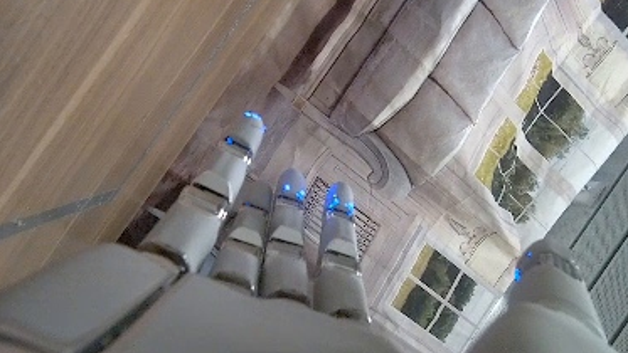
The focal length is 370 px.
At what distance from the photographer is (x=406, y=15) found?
0.780m

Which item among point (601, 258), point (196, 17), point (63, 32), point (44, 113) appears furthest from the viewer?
point (601, 258)

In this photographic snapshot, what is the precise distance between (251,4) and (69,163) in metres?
0.315

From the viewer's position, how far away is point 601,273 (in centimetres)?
151.7

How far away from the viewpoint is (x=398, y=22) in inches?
30.63

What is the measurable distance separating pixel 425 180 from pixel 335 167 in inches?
8.00

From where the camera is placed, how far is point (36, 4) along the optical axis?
18.3 centimetres

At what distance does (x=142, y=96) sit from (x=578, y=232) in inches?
78.13

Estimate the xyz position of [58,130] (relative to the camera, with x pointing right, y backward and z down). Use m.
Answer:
(-0.180, -0.273, -0.029)

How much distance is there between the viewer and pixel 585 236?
1680mm

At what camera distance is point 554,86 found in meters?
0.928

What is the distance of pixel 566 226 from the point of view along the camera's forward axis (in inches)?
70.34

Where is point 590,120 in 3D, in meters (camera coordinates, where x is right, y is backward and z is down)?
(0.693, -0.929, -0.127)

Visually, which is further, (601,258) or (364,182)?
(601,258)

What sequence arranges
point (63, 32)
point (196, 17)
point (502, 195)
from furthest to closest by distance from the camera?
point (502, 195) → point (196, 17) → point (63, 32)

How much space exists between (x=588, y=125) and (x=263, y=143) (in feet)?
2.644

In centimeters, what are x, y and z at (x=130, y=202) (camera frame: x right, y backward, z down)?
(-31.1, -64.5, 4.4)

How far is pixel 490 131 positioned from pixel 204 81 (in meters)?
0.612

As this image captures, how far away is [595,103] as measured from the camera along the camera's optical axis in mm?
930

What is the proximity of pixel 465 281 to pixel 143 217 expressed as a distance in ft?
2.495

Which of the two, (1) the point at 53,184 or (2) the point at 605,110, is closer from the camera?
(1) the point at 53,184

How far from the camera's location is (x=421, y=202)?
0.873 m

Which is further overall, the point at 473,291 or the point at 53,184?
the point at 473,291
